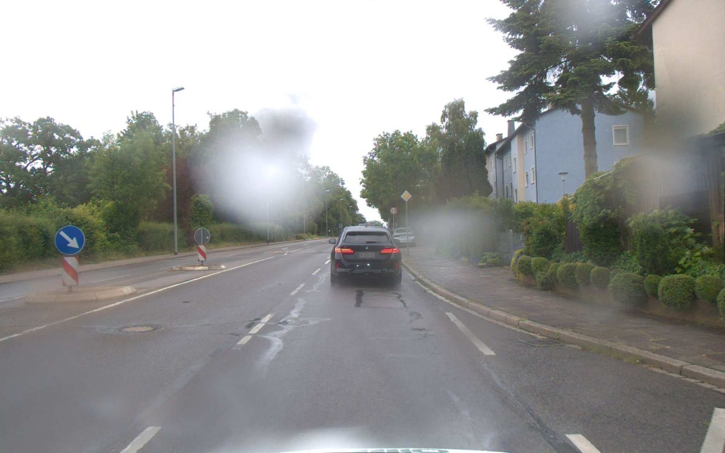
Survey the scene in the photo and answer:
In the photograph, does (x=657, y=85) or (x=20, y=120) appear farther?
(x=20, y=120)

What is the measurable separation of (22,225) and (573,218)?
21884 mm

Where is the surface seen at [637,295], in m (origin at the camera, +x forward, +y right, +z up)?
(9.90, 4.37, -1.11)

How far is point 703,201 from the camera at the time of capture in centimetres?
1019

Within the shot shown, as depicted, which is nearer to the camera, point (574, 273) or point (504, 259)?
point (574, 273)

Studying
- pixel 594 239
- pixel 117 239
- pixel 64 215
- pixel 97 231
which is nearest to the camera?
pixel 594 239

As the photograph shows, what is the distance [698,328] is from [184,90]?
36.6 metres

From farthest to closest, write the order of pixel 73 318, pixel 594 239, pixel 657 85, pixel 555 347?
pixel 657 85
pixel 594 239
pixel 73 318
pixel 555 347

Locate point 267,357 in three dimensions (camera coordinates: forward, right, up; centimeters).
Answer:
(736, -121, -155)

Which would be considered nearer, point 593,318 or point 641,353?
point 641,353

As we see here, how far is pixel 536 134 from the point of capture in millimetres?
47680

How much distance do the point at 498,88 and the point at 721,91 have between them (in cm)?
1192

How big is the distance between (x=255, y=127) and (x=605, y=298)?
61747mm

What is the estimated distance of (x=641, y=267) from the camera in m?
10.7

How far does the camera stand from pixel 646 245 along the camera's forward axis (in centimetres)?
992

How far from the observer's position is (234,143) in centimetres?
6495

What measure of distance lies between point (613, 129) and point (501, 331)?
42.8 meters

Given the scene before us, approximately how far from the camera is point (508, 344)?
8.04 meters

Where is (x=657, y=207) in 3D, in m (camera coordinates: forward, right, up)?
(11.12, 5.28, 0.28)

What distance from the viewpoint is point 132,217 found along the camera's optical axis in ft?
117

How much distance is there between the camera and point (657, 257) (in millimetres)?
9785

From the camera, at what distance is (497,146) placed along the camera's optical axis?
6202 cm

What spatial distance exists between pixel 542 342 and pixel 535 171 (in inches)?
1648
